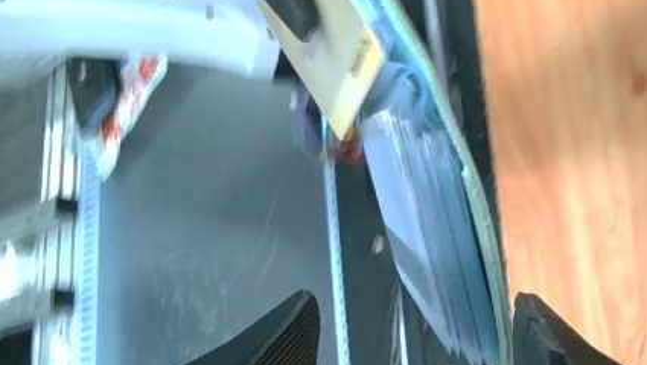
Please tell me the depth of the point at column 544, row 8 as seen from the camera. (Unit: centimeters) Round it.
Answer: Approximately 48 centimeters.
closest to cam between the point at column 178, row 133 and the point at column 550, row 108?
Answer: The point at column 550, row 108.
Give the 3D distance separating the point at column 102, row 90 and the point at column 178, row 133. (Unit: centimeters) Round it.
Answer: Approximately 14 centimeters.
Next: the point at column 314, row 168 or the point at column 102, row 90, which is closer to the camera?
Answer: The point at column 314, row 168.
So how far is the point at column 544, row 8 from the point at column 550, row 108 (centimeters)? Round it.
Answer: Approximately 8 centimeters.
